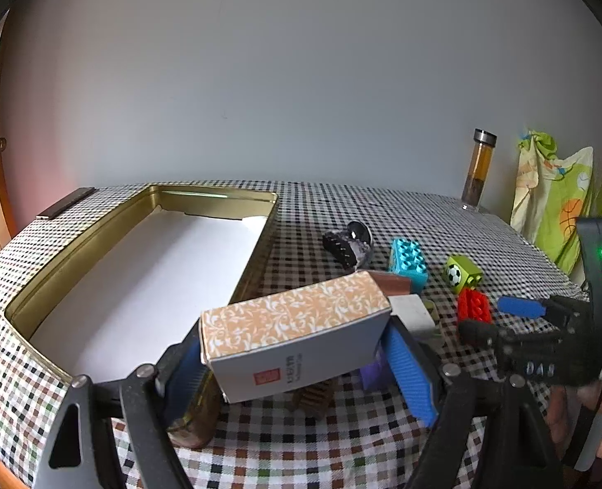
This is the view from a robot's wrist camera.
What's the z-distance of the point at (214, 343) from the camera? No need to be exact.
~8 cm.
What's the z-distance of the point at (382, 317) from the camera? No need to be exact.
~10 cm.
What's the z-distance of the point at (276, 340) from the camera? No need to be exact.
~8 cm.
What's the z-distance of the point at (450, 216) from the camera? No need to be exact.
~48 cm.
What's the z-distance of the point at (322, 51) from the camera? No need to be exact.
~40 cm.
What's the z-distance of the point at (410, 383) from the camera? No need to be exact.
~8 cm.
